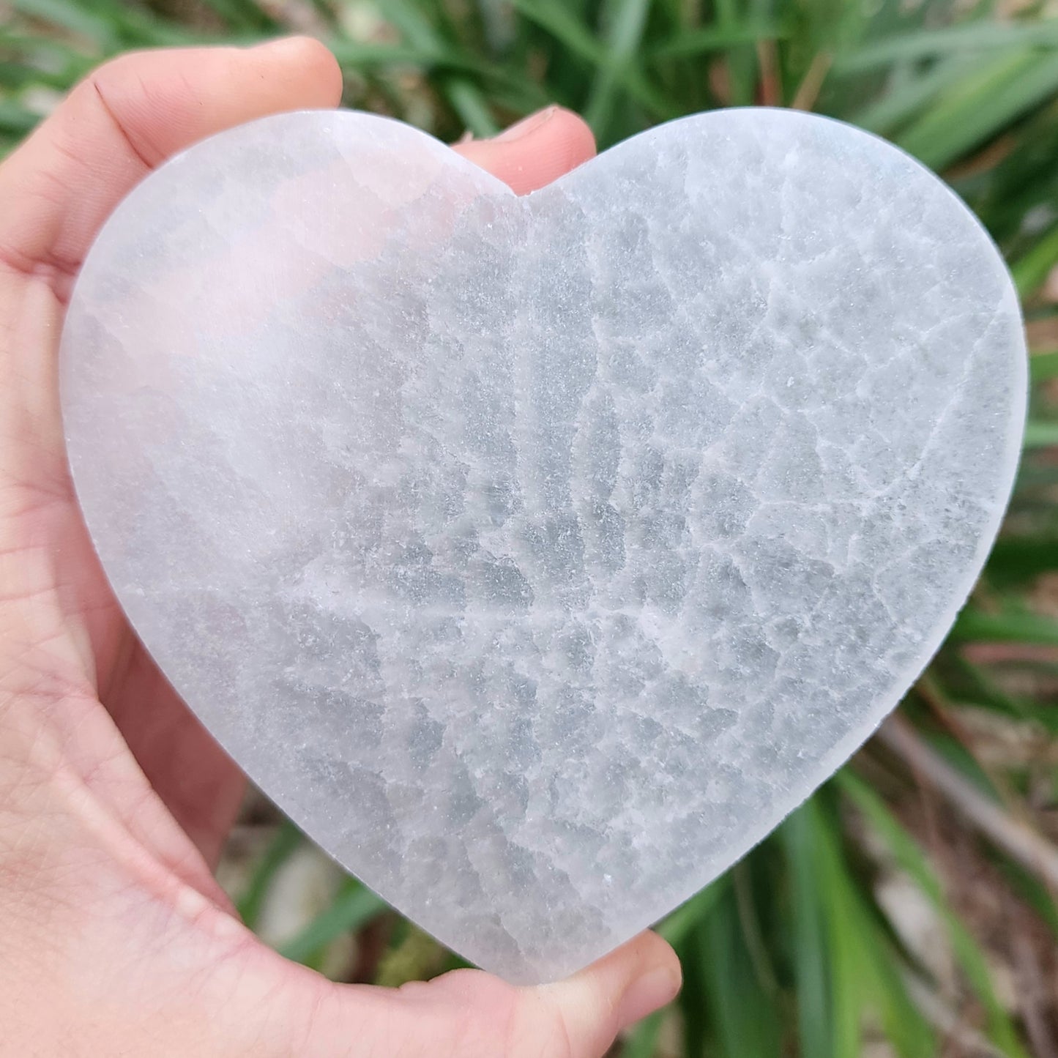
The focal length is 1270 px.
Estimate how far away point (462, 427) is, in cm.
13.7
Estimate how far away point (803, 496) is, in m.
0.134
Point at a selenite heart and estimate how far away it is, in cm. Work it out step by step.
Position in the image: (544, 487)
Edge pixels: (85, 503), (1010, 473)
Apparent span = sqrt((1010 - 85)^2 + (503 - 473)^2) = 925 px
Real span ≈ 9.9 cm
Depth = focal length * real span / apparent span = 1270 * 9.9 / 925 = 13.6 cm
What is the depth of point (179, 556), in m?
0.136
